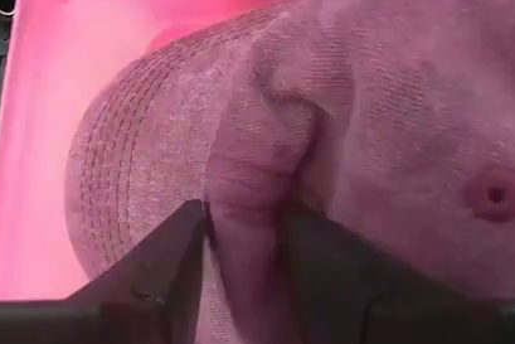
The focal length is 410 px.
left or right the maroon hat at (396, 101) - right
